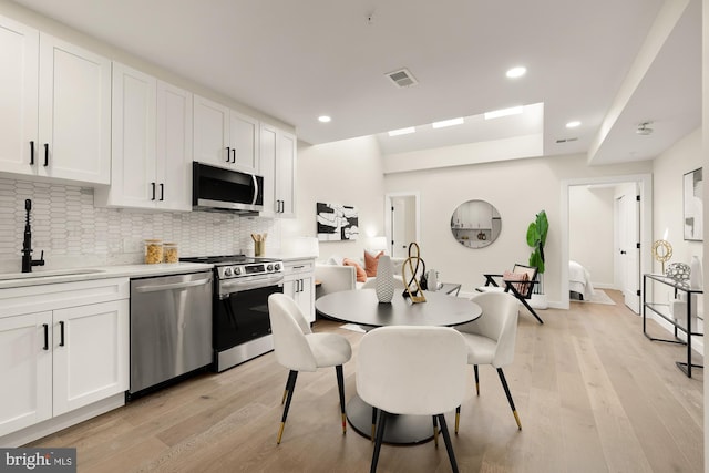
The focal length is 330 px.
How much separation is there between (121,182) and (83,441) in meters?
1.74

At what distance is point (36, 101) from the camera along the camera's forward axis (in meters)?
2.11

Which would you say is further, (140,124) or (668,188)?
(668,188)

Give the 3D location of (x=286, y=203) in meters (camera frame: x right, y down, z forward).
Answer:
(-0.85, -0.42, 4.16)

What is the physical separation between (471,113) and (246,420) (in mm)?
3645

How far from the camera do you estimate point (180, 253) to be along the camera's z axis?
3.25m

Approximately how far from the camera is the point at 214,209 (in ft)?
10.6

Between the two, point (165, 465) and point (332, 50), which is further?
point (332, 50)

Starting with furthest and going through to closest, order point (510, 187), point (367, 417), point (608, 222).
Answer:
point (608, 222)
point (510, 187)
point (367, 417)

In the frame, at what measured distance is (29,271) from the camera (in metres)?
2.20

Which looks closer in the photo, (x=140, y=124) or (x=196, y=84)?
(x=140, y=124)

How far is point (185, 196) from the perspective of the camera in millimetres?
3002

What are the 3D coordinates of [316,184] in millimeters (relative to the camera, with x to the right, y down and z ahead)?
(-606, -825, 5273)

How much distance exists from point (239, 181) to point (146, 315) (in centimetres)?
154

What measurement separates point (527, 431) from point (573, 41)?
268cm

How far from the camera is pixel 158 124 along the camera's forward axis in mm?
2791

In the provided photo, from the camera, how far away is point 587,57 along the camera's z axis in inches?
103

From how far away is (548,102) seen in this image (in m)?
3.46

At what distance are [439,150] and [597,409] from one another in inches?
210

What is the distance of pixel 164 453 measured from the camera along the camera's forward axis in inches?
72.5

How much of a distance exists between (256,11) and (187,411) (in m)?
2.70

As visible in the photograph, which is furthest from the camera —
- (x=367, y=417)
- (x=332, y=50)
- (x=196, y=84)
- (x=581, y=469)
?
(x=196, y=84)

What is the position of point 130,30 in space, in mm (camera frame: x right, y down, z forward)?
(-1589, -1460, 2357)
